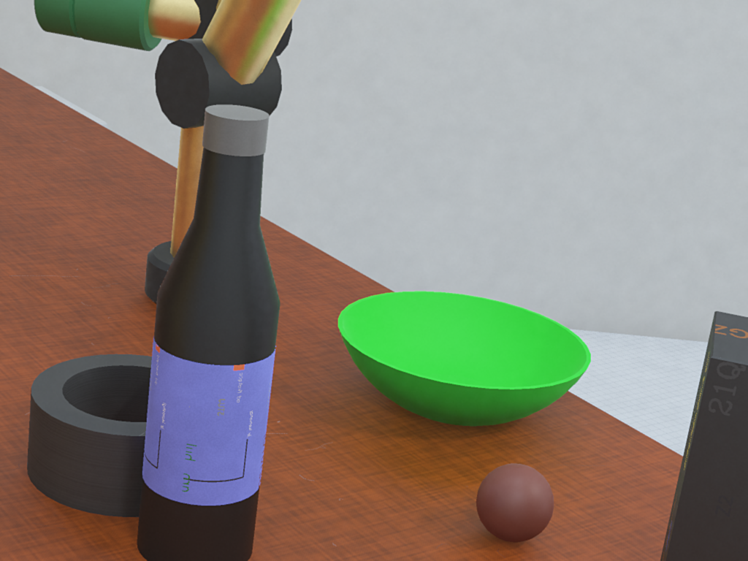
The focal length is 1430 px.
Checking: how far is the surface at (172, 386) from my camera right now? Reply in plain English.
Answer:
It's roughly 688 mm from the lens.
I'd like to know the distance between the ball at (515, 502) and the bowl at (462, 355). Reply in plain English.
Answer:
Around 255 mm, point to point.
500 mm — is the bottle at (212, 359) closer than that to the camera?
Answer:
No
